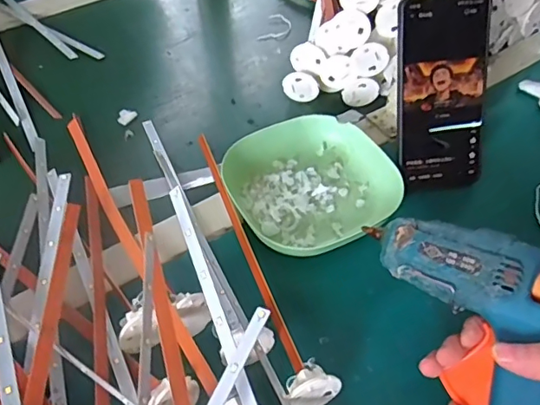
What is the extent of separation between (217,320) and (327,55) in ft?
1.078

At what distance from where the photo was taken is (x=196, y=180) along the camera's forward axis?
49.6 cm

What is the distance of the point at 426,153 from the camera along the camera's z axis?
0.460 metres

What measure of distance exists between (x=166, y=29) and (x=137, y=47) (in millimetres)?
54

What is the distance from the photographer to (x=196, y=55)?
0.644 metres

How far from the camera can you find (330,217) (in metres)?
0.451

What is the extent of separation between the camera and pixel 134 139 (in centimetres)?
53.6

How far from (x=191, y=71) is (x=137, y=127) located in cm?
11.7

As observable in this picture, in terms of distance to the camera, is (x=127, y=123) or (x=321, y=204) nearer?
(x=321, y=204)

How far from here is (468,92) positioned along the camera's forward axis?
17.60 inches

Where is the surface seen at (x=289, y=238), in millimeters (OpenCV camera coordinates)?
(17, 30, 436)

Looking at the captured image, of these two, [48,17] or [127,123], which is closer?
[127,123]

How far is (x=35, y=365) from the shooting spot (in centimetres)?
31.5

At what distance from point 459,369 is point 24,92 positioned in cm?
52.5

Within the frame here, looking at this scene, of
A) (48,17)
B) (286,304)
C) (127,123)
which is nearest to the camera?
(286,304)

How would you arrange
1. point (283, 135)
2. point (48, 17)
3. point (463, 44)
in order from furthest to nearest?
1. point (48, 17)
2. point (283, 135)
3. point (463, 44)

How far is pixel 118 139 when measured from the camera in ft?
1.756

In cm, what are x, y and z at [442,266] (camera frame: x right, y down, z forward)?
(11.2, 4.2, 33.4)

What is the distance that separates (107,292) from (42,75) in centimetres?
33.2

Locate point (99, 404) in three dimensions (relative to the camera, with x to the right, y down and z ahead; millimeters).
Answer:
(-108, 128, 328)

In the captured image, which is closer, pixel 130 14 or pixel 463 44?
pixel 463 44

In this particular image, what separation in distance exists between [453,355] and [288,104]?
344mm

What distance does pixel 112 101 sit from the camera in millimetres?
576
